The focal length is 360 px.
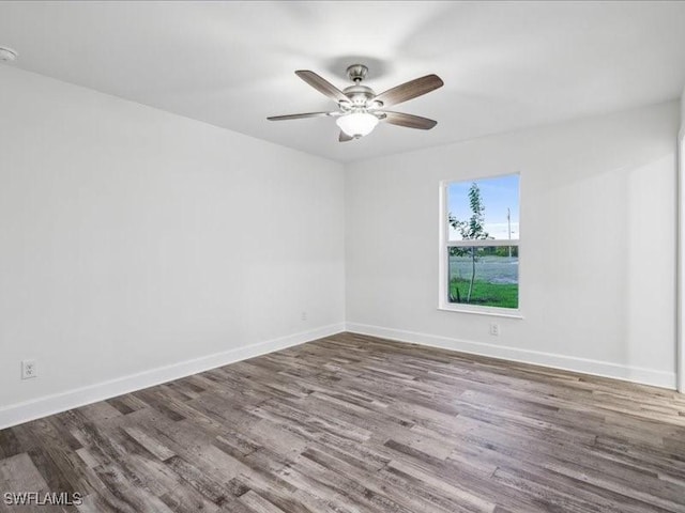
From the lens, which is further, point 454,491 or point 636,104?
point 636,104

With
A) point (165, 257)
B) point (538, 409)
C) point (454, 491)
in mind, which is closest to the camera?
point (454, 491)

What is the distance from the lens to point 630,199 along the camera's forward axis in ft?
10.8

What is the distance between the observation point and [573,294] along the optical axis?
11.8 feet

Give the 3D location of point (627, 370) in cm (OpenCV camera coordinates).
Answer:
(259, 103, 331)

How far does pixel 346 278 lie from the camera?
5367mm

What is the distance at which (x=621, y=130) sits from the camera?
10.9ft

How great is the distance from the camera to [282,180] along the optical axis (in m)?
4.45

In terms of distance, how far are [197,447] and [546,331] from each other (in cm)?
336

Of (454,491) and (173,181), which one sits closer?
(454,491)

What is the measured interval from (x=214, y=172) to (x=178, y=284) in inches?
46.8

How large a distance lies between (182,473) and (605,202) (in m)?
3.99

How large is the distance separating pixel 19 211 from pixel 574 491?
379 cm

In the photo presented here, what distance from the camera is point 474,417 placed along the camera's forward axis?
2.63 m

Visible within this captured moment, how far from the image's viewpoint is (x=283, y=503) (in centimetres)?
174

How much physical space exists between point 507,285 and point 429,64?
262 centimetres

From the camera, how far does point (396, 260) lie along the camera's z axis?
4.84 meters

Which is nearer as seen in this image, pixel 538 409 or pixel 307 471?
pixel 307 471

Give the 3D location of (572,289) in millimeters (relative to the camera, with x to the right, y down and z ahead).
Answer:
(2258, 321, 3588)

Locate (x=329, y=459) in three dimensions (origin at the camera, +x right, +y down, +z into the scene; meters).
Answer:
(-0.08, 1.17, 2.10)

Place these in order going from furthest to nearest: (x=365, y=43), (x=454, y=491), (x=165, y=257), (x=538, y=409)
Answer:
(x=165, y=257) → (x=538, y=409) → (x=365, y=43) → (x=454, y=491)

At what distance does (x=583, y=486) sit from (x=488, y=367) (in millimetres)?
1882

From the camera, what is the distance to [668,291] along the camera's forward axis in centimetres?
314
